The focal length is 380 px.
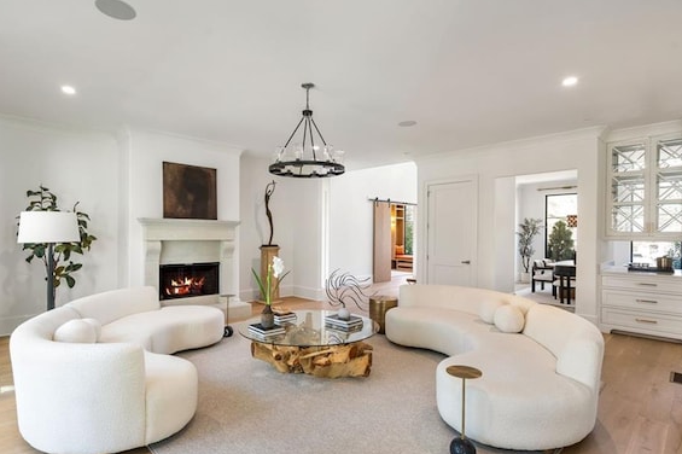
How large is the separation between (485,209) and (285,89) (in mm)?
4071

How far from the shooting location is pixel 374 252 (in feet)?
33.0

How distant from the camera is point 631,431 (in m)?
2.76

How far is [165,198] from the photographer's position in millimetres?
5571

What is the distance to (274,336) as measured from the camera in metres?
3.52

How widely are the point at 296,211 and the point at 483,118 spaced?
14.9ft

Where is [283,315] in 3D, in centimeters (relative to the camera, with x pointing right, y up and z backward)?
(-65, -98, -414)

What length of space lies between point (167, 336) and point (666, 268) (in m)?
6.50

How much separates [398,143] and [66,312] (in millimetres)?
4941

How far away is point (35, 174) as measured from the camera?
16.5 feet

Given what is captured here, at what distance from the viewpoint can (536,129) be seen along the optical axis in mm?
5421

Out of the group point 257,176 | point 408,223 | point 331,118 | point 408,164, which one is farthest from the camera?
point 408,223

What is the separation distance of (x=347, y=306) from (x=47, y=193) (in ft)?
16.8

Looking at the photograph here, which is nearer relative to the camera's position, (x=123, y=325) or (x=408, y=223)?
(x=123, y=325)

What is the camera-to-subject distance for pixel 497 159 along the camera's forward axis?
6296mm

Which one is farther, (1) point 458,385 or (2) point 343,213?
(2) point 343,213

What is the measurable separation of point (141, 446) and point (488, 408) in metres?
2.20

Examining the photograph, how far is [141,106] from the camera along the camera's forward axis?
4.38 metres

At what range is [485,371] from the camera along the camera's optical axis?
2.75 m

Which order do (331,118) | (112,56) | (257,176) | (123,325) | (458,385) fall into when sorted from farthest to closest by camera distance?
(257,176) > (331,118) > (123,325) > (112,56) > (458,385)

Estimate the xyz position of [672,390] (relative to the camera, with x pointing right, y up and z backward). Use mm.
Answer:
(2982, -1476, -3525)

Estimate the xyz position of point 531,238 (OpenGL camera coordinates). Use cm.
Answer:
(496, -31, -1012)
